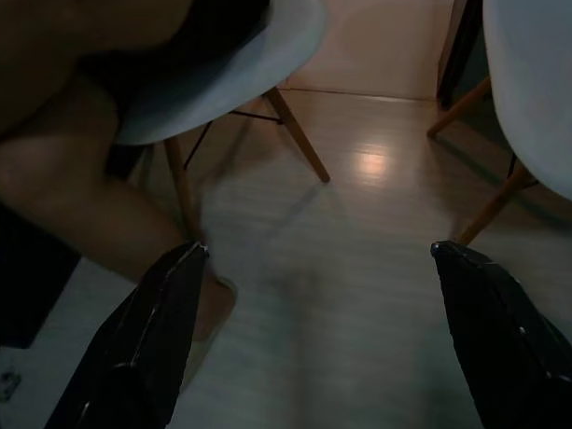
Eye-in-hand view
Euclidean the spot at pixel (279, 337)–the spot at pixel (381, 337) (millimeters):
212
depth offset the spot at pixel (279, 337) relative to the spot at pixel (548, 65) (millimeters):
305
the spot at pixel (381, 337) camera depth (millimeters):
794
foreground pick, the spot at pixel (53, 6) vs the spot at pixel (367, 118):
spot at pixel (53, 6)
the spot at pixel (221, 195) depth estimate (millimeters):
982
